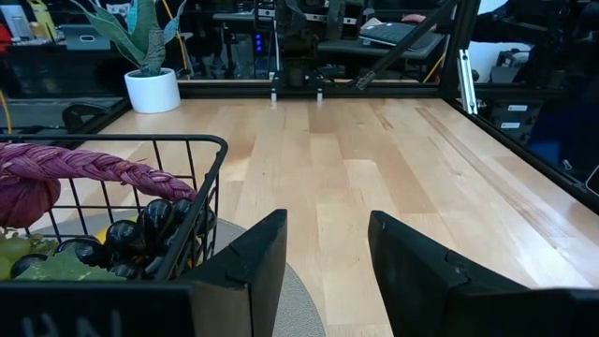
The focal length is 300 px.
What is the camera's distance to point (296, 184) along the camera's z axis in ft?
1.419

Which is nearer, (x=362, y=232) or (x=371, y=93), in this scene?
(x=362, y=232)

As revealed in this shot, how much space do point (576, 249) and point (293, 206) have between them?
12.43 inches

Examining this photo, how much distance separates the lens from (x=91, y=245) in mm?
173

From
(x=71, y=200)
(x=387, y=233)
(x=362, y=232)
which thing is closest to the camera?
(x=387, y=233)

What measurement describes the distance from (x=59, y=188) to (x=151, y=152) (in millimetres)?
301

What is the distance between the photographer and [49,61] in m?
2.721

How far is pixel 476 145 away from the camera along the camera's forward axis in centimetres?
55.6

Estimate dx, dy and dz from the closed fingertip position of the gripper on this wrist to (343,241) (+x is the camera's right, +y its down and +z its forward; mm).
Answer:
(35, 57, 220)

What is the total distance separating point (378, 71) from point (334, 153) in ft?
1.235

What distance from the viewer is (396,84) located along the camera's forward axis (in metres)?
0.833

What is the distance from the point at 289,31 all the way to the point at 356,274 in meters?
0.435

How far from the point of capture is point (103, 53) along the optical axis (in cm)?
266.2

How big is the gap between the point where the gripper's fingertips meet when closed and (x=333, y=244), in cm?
22.5

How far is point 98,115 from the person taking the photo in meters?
0.635

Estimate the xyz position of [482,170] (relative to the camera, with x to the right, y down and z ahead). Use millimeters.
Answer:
(282, -2, 470)

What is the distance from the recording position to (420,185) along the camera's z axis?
0.432m

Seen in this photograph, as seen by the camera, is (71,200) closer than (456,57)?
Yes

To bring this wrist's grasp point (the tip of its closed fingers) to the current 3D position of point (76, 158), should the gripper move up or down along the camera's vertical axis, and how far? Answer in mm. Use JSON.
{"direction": "up", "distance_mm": 28}

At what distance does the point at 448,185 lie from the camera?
0.433m

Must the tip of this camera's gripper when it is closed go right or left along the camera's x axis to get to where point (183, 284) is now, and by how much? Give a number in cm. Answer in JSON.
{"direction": "left", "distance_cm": 2.4}

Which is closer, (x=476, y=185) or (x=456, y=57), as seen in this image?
(x=476, y=185)

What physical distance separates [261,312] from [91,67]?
3412 mm

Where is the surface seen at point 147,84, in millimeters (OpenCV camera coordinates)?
(-347, -195, 672)

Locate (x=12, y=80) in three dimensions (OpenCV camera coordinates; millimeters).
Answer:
(-2728, -855, 2819)

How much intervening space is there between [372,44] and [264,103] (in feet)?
1.811

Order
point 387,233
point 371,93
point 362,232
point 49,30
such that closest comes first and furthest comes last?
point 387,233 < point 362,232 < point 371,93 < point 49,30
